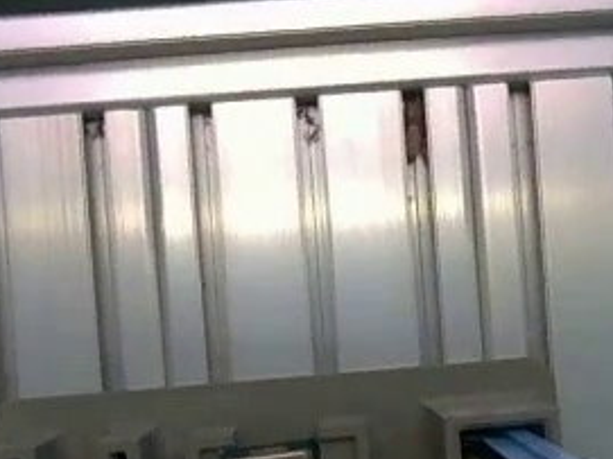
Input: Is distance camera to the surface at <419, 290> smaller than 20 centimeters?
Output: no
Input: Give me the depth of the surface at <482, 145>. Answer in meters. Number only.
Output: 0.340
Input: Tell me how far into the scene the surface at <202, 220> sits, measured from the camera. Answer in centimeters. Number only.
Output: 34.6
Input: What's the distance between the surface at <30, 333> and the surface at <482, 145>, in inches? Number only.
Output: 7.2
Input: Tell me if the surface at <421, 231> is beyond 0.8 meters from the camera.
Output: no
